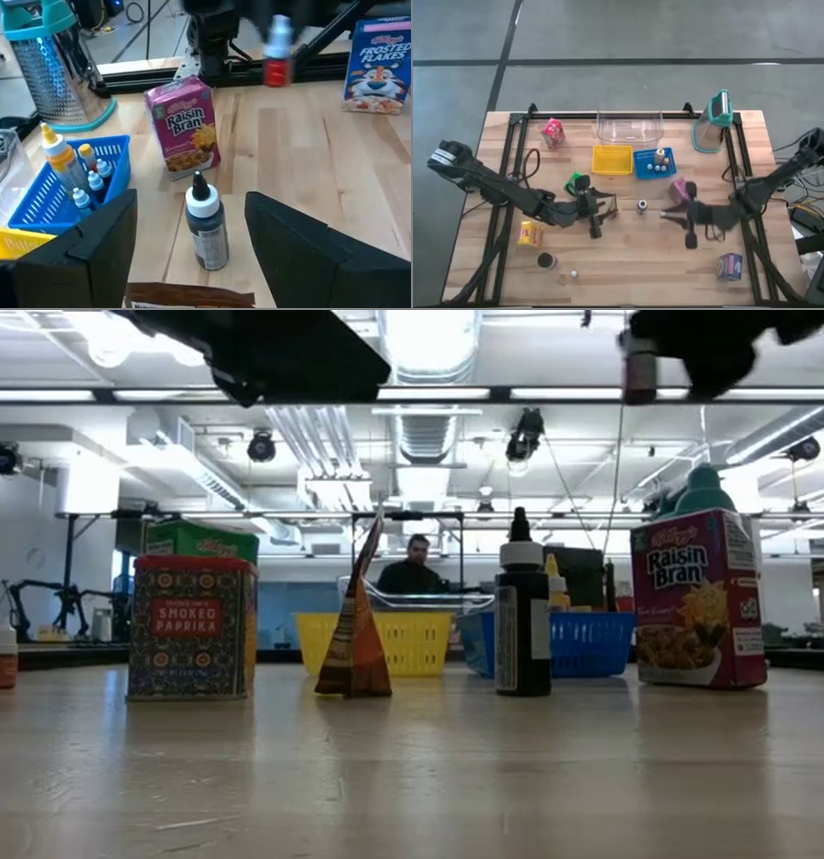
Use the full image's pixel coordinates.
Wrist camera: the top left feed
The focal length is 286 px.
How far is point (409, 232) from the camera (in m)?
0.273
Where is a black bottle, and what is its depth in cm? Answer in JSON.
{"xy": [205, 228], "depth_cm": 24.3}
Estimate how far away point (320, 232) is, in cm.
7.1
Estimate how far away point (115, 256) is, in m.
0.077
